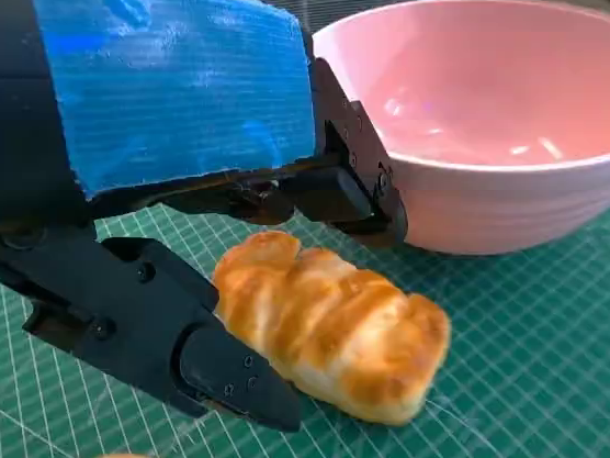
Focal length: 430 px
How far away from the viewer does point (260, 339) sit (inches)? 6.7 inches
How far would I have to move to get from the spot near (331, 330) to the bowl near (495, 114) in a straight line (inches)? 8.7 inches
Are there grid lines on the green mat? Yes, pale grid lines.
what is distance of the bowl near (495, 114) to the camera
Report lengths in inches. 11.7 inches
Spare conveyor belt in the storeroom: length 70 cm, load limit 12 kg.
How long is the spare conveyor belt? The spare conveyor belt is 70 cm long.
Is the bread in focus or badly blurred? Reasonably in focus.
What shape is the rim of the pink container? Round.
